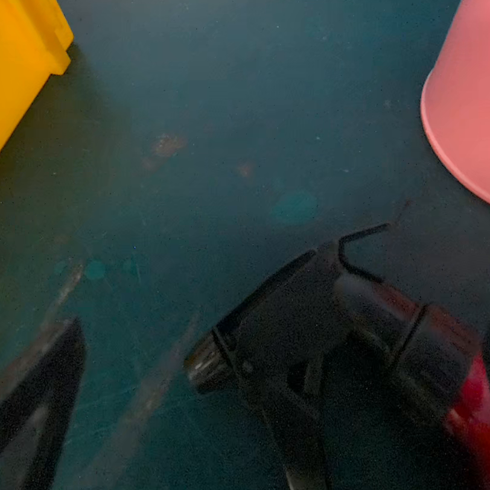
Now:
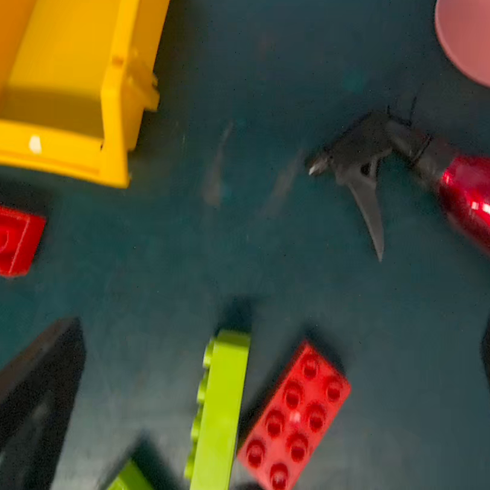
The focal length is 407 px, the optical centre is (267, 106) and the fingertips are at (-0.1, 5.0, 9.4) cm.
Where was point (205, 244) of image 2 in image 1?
out of view
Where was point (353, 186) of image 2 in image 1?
[271, 417]
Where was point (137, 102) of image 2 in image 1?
out of view
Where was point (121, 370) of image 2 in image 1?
out of view
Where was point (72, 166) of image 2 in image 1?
out of view
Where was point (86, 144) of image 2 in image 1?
out of view
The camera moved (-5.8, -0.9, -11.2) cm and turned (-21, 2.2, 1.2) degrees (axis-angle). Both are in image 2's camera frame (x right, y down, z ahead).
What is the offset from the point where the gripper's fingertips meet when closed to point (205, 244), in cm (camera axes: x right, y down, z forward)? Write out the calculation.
Match in image 1: out of view, so can't triangulate
Estimated depth ~ 26.5 cm
Right of the camera ~ -4.0 cm
Down from the camera ~ 8.4 cm
From the fingertips = (right, down, depth) - fingertips = (-4.0, 8.4, 26.5) - (-0.1, 5.0, 9.4) = (-3.9, 3.4, 17.1) cm
Between the fingers? no
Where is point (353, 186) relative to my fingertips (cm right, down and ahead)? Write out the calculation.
Match in image 1: (271, 417)
Lens distortion: small
With the camera's turn undone = (271, 417) rotated by (21, -2.2, -1.2) degrees = (260, 226)
Disparity in x = 260 - 353 = -93 px
Pixels from centre = 260 - 267 = -7 px
Depth = (focal length * move right - pixels from centre * move ahead) / disparity = (407 * (-5.8) - (-7) * (-11.2)) / (-93) = (-2360.6 - 78.4) / (-93) = -2439 / (-93) = 26.2 cm
Right of the camera ~ 5.5 cm
Down from the camera ~ 4.9 cm
From the fingertips = (right, down, depth) - fingertips = (5.5, 4.9, 26.2) - (-0.1, 5.0, 9.4) = (5.6, -0.1, 16.8) cm
Between the fingers? no
